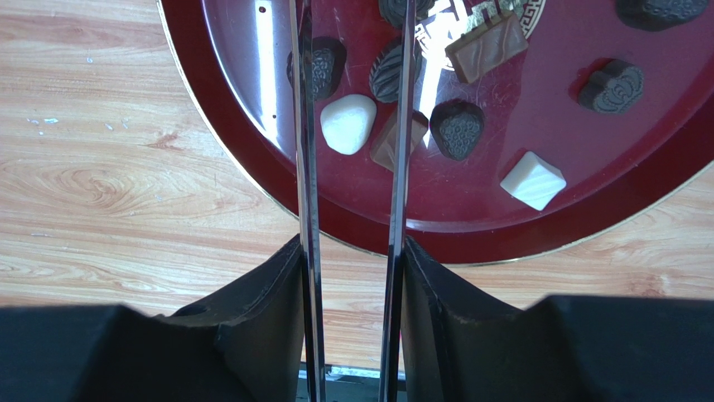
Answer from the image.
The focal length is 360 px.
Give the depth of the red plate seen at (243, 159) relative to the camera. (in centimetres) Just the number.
20.8
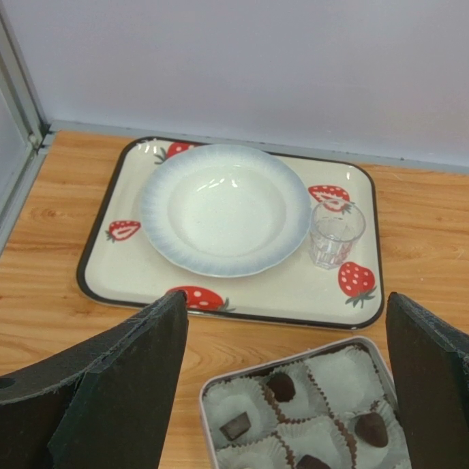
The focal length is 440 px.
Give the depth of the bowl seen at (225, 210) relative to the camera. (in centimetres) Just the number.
57.0
